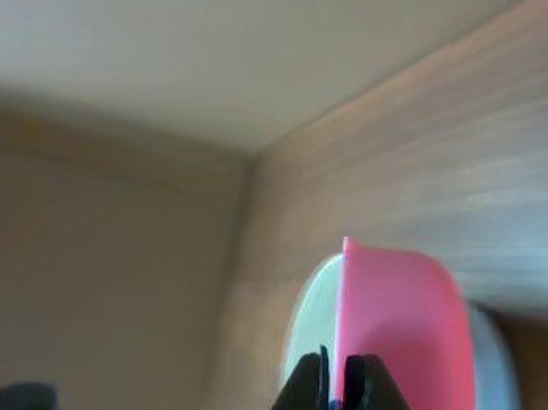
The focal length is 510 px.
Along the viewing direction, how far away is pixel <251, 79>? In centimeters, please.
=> 71.7 centimeters.
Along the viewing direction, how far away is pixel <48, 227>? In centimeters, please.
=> 102.2 centimeters.
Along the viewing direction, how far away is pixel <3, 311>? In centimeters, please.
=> 99.7 centimeters.
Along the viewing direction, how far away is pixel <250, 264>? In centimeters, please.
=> 97.1 centimeters.
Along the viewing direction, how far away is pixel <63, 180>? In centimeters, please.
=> 103.4 centimeters.
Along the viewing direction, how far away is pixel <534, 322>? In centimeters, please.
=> 32.1 centimeters.
